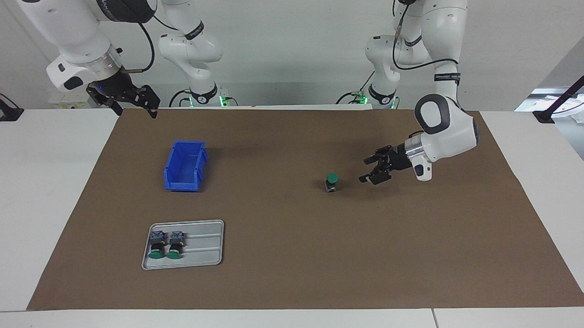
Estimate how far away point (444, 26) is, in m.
0.719
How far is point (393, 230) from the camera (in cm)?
92.3
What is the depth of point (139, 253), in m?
0.861
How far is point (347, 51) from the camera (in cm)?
171.4
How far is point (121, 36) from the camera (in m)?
1.536
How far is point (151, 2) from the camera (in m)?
0.533
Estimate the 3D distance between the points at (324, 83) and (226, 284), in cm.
147.6
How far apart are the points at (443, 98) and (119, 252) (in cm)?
103.8
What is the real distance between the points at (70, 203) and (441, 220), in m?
1.263
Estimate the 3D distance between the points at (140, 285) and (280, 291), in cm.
40.4
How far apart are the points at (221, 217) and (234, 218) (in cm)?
4.3
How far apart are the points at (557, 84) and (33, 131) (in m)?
3.218
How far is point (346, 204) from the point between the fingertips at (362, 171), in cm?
13.2
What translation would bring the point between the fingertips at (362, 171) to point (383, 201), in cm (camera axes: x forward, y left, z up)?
6.0, -8.9, -10.6
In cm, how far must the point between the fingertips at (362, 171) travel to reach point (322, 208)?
18.5
